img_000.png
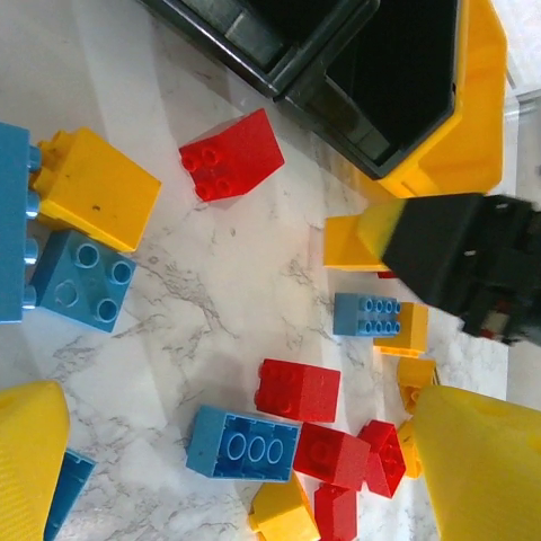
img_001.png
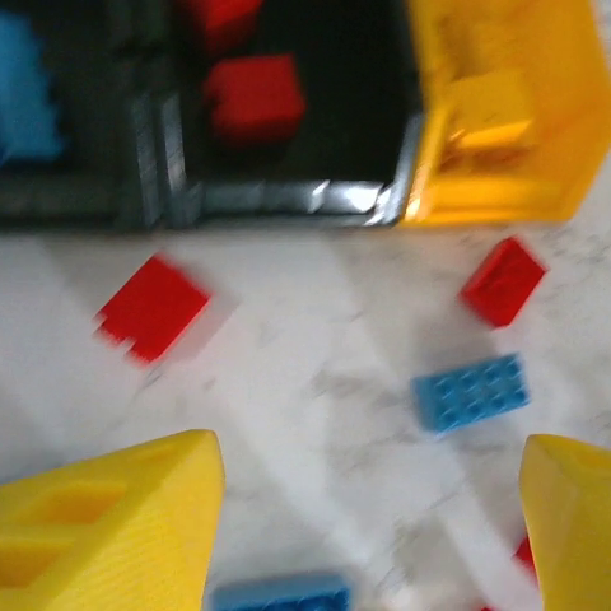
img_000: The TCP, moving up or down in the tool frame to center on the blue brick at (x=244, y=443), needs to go 116 millimetres down.
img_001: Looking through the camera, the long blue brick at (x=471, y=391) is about 277 millimetres away.
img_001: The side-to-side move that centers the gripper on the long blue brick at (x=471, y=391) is 54 millimetres right.
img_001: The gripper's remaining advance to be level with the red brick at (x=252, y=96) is 196 millimetres.
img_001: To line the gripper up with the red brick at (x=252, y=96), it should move 62 millimetres left and 41 millimetres up.
